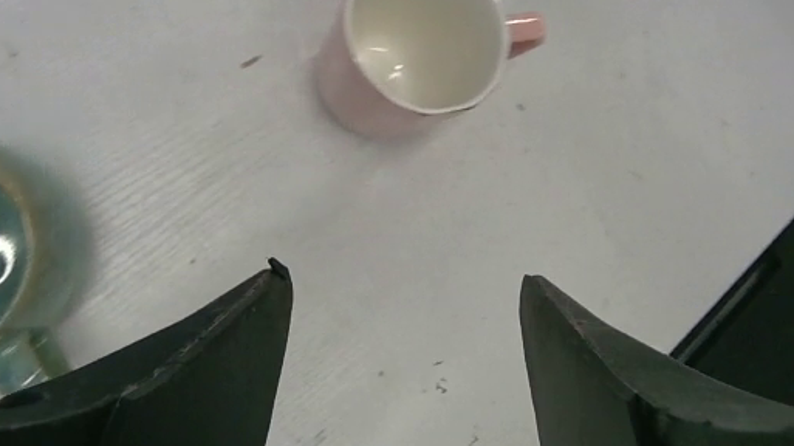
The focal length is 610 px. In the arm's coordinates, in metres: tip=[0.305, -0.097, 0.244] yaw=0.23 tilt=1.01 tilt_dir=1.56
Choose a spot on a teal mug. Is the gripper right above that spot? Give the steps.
Teal mug: pixel (8, 247)
Spot straight below the gripper: (282, 272)
Error right in the image ≈ -0.142 m
Error up in the image ≈ 0.012 m
Image right, in the arm's axes = (cos(yaw), sin(yaw)) = (cos(0.23), sin(0.23)) = (0.974, 0.228)
Image up, in the arm's axes = (-sin(yaw), cos(yaw)) = (-0.228, 0.974)
Move = error right × image right + error up × image up = -0.142 × (0.974, 0.228) + 0.012 × (-0.228, 0.974) = (-0.141, -0.021) m
Goal = tip + move = (0.305, -0.097) + (-0.141, -0.021) = (0.164, -0.118) m
Length of the move = √((-0.141)² + (-0.021)²) = 0.143 m
Lined up (within 0.02 m)? 0.143 ≥ 0.02, so no
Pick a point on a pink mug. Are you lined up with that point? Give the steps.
Pink mug: pixel (420, 42)
Spot straight below the gripper: (282, 272)
Error right in the image ≈ 0.074 m
Error up in the image ≈ 0.139 m
Image right, in the arm's axes = (cos(yaw), sin(yaw)) = (cos(0.23), sin(0.23)) = (0.974, 0.228)
Image up, in the arm's axes = (-sin(yaw), cos(yaw)) = (-0.228, 0.974)
Move = error right × image right + error up × image up = 0.074 × (0.974, 0.228) + 0.139 × (-0.228, 0.974) = (0.040, 0.152) m
Goal = tip + move = (0.305, -0.097) + (0.040, 0.152) = (0.345, 0.055) m
Length of the move = √(0.040² + 0.152²) = 0.157 m
Lined up (within 0.02 m)? 0.157 ≥ 0.02, so no
